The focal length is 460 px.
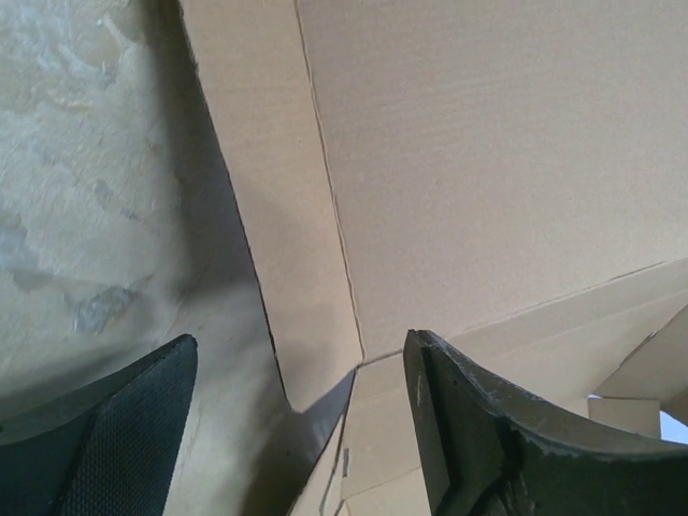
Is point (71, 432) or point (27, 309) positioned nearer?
point (71, 432)

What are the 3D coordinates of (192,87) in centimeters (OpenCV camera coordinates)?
(-4.9, -5.5, 14.7)

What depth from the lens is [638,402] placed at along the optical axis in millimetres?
430

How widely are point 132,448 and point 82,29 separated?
99mm

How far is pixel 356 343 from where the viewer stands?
0.635 feet

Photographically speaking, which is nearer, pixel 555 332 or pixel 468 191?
pixel 468 191

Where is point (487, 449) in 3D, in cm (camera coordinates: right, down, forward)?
(2.0, 2.7, 6.4)

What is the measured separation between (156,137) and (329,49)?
0.240 ft

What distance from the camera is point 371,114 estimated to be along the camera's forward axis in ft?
0.589

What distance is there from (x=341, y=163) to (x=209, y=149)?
0.164ft

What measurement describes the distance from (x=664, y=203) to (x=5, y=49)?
10.69 inches

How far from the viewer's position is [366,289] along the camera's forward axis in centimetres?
19.3

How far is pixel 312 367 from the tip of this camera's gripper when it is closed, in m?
0.020

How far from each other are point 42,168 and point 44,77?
0.021m

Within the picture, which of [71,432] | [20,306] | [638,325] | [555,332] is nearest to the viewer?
[71,432]

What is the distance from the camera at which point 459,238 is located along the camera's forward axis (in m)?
0.202

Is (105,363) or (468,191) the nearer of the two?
(105,363)

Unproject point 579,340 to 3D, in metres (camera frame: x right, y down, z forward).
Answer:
(0.156, 0.054, 0.307)

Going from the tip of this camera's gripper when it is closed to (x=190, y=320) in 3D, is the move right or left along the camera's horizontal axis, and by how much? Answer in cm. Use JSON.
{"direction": "left", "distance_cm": 4.4}

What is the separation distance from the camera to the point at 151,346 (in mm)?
152

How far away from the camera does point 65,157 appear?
0.113m

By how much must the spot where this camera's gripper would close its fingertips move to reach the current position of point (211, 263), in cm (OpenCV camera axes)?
(-3.8, -2.3, 2.4)

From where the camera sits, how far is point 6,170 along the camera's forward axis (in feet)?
0.332

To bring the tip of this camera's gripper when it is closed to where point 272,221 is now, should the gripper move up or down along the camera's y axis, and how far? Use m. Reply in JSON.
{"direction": "up", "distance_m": 0.037}

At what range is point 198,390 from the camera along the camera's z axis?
0.110 metres

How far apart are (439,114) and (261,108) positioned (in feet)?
0.250

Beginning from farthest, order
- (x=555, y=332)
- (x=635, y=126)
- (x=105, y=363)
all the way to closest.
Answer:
(x=555, y=332) → (x=635, y=126) → (x=105, y=363)
